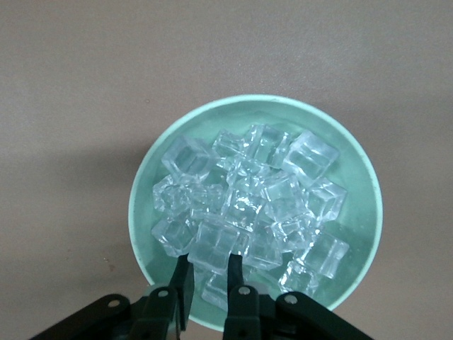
Operator: What's the spacing between the jaw tips and the ice at x=310, y=156? No need to be exact.
Robot: 89 mm
Operator: What's the spacing between the jaw tips and the green bowl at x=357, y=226? No need to be exact.
Robot: 89 mm
